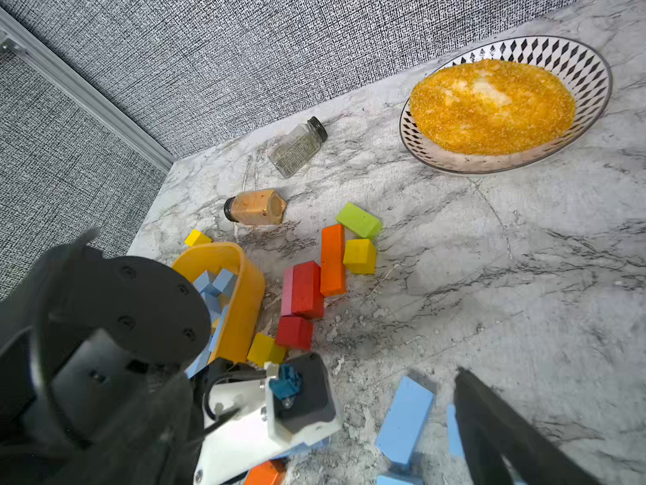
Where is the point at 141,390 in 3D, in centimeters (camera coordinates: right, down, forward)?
(-6.9, 5.2, 10.5)

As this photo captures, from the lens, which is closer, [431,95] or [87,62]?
[431,95]

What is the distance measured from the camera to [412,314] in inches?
11.36

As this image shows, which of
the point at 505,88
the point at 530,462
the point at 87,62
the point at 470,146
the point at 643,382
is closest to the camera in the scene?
the point at 530,462

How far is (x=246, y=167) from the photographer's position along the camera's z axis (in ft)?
2.001

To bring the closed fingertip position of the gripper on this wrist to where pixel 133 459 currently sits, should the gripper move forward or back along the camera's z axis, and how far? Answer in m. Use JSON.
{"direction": "back", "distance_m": 0.026}

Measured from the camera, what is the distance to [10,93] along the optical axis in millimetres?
586

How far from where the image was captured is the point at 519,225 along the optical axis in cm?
27.8

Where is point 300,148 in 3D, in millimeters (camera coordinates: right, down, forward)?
(-39, -156, 481)

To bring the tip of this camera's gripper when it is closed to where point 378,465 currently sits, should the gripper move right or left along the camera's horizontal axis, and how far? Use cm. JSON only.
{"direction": "right", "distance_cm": 4.9}

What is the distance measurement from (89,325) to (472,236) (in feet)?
1.046

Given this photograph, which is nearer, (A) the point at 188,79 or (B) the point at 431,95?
(B) the point at 431,95

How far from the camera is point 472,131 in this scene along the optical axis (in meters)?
0.296

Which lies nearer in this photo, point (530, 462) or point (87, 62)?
point (530, 462)

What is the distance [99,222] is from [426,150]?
0.808 m

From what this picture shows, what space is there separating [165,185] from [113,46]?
31.6cm

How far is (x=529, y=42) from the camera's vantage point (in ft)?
1.101

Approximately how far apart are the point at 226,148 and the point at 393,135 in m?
0.461

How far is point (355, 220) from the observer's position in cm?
36.8

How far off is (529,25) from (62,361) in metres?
0.609

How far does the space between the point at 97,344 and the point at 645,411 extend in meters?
0.322

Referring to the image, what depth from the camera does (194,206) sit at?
642mm

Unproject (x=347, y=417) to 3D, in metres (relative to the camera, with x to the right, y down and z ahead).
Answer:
(0.025, 0.162, 0.274)

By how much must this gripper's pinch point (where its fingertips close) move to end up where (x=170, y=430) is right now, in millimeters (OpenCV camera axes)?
(-48, 6, -11)

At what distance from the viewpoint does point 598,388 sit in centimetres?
20.2

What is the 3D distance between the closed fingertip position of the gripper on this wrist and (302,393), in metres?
0.075

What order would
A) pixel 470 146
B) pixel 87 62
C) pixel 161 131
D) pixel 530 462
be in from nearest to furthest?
pixel 530 462 → pixel 470 146 → pixel 87 62 → pixel 161 131
